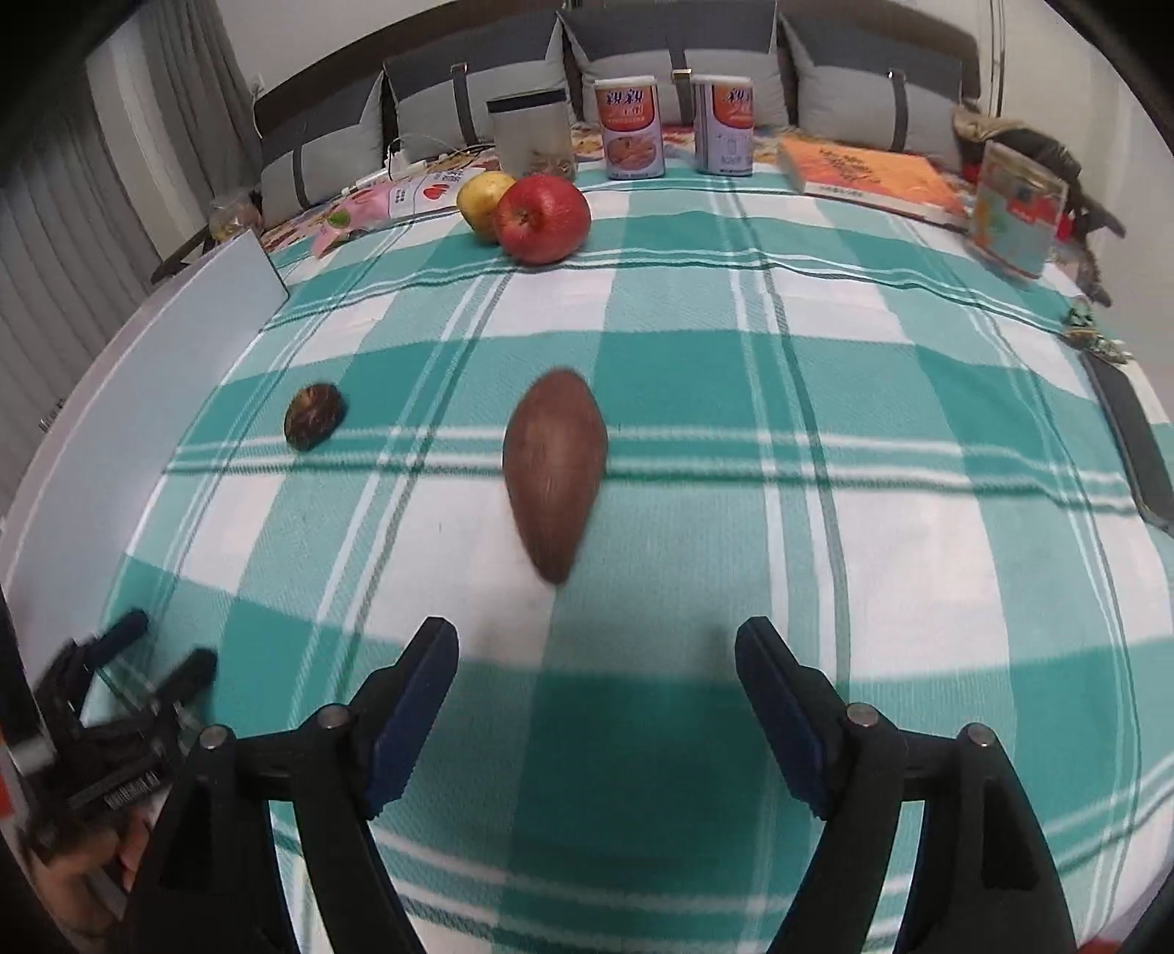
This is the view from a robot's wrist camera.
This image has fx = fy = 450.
The width of the long brown pointed fruit is 3.5 centimetres.
The orange book sits 31.8 centimetres from the camera.
